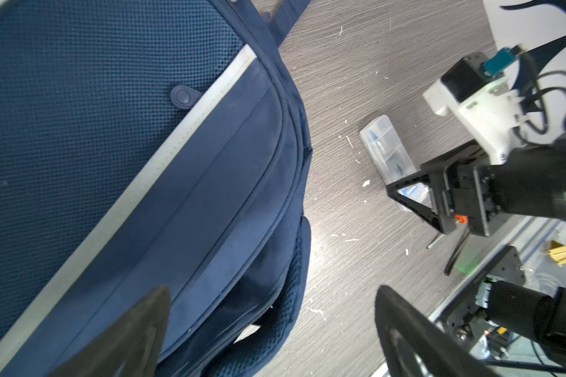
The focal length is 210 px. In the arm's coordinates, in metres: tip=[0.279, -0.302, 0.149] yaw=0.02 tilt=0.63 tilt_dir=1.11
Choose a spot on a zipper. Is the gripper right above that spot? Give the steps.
Zipper: pixel (233, 338)
Where the gripper would land: (239, 264)
Offset right in the image ≈ -0.002 m
Offset up in the image ≈ -0.052 m
Image right, in the arm's axes = (cos(yaw), sin(yaw)) = (cos(0.02), sin(0.02)) = (1.000, 0.020)
Image up, in the arm's axes = (-sin(yaw), cos(yaw)) = (-0.020, 1.000)
Move = offset right × image right + offset up × image up = -0.002 × (1.000, 0.020) + (-0.052) × (-0.020, 1.000) = (-0.001, -0.052) m
Goal = tip + move = (0.279, -0.302) + (-0.001, -0.052) = (0.278, -0.354) m
Length of the move = √((-0.001)² + (-0.052)²) = 0.052 m
Lined up (within 0.02 m)? 0.052 ≥ 0.02, so no
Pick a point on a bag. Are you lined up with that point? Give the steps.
Bag: pixel (135, 150)
Where the gripper would land: (239, 264)
Offset right in the image ≈ -0.064 m
Offset up in the image ≈ 0.070 m
Image right, in the arm's axes = (cos(yaw), sin(yaw)) = (cos(0.02), sin(0.02)) = (1.000, 0.020)
Image up, in the arm's axes = (-sin(yaw), cos(yaw)) = (-0.020, 1.000)
Move = offset right × image right + offset up × image up = -0.064 × (1.000, 0.020) + 0.070 × (-0.020, 1.000) = (-0.065, 0.069) m
Goal = tip + move = (0.279, -0.302) + (-0.065, 0.069) = (0.214, -0.233) m
Length of the move = √((-0.065)² + 0.069²) = 0.095 m
Lined up (within 0.02 m)? 0.095 ≥ 0.02, so no
